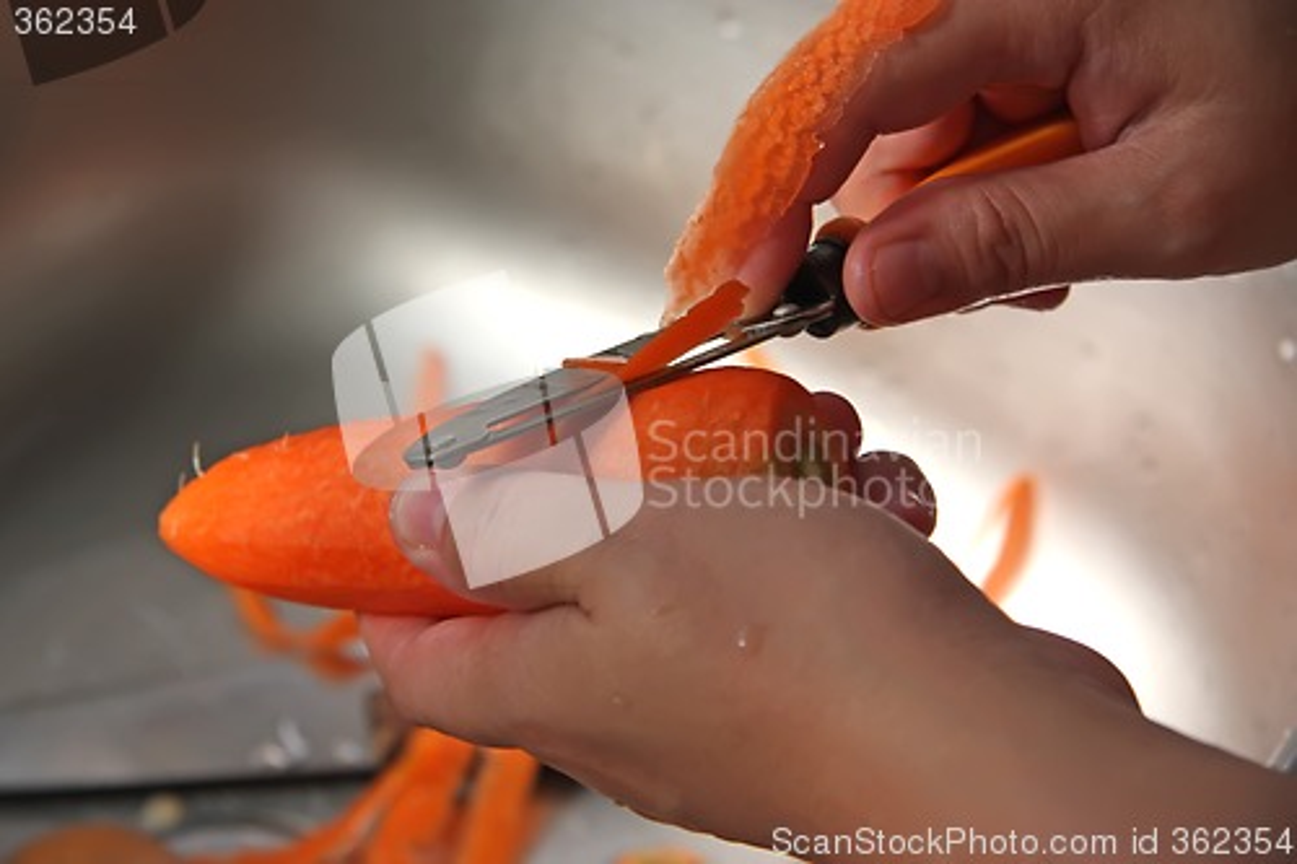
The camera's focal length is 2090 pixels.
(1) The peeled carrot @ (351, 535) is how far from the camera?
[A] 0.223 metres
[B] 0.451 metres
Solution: [B]
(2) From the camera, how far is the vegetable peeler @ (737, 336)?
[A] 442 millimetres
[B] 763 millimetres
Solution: [A]
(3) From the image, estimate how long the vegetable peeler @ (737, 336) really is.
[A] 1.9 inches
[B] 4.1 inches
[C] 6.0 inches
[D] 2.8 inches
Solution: [C]
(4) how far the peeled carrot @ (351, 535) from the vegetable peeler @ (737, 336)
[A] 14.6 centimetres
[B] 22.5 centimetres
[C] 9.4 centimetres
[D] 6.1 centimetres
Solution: [C]
